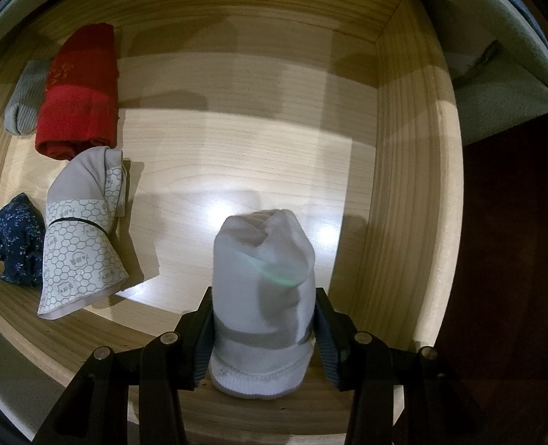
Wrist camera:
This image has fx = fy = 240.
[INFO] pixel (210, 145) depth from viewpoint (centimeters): 14.0
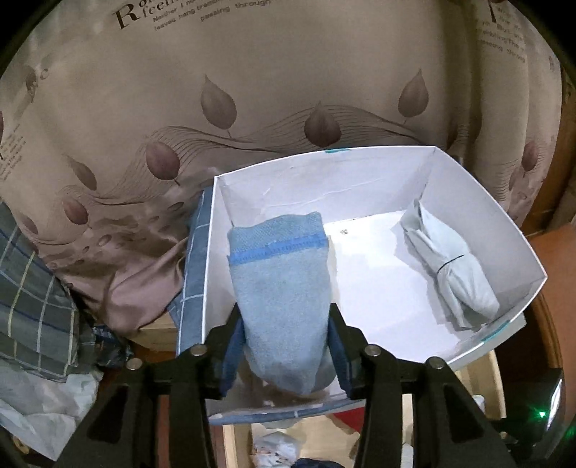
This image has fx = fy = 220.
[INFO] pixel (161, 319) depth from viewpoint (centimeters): 47.2
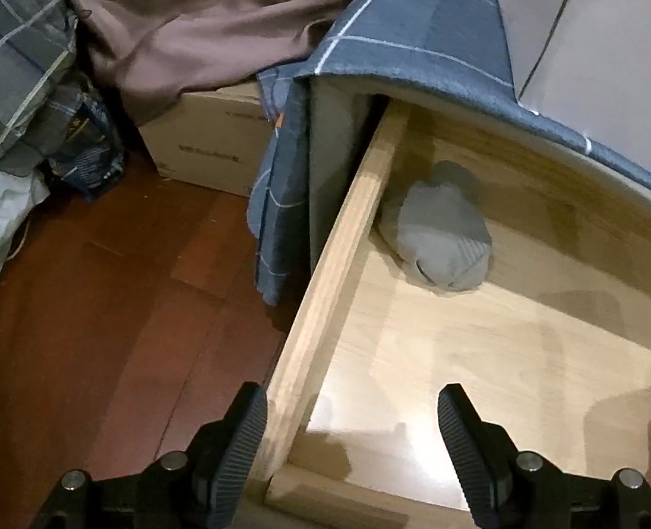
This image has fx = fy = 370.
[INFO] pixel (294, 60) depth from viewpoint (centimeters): 44.9
